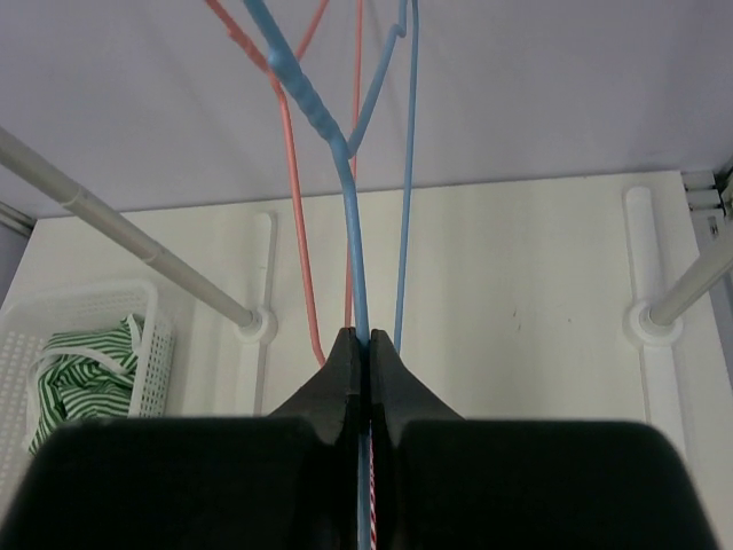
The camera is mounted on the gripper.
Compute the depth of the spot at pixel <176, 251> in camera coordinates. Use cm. 74.9 cm
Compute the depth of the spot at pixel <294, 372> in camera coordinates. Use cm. 61.4 cm
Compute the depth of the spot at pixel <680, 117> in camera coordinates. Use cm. 52.2 cm
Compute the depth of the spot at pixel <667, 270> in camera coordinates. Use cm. 54.8 cm
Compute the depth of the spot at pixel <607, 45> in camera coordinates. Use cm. 44.1 cm
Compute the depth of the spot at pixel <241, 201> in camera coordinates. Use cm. 76.0 cm
